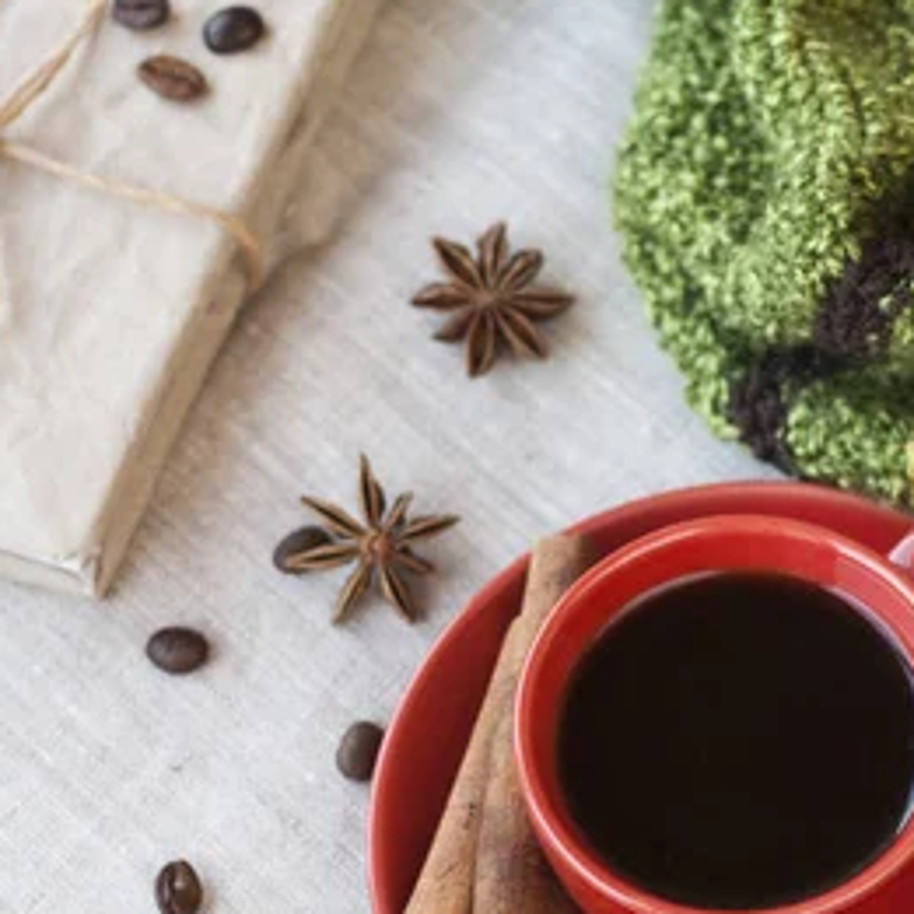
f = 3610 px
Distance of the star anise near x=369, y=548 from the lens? Roughly 72 centimeters.
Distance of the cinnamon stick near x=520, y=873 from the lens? Roughly 66 centimeters.
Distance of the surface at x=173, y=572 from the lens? Roughly 73 centimeters.
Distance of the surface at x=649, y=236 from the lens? Roughly 75 centimeters.
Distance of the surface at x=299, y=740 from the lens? Roughly 71 centimeters.
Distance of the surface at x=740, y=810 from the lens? Roughly 65 centimeters.
